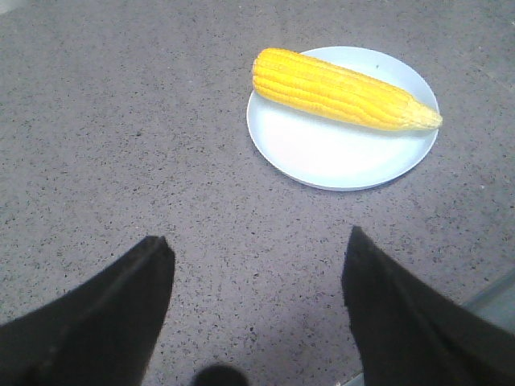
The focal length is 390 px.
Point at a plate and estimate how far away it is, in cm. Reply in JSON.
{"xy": [324, 153], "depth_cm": 38.0}
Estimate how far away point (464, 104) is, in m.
0.401
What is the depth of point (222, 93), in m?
0.444
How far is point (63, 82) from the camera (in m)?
0.480
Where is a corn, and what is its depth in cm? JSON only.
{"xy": [306, 84], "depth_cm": 36.8}
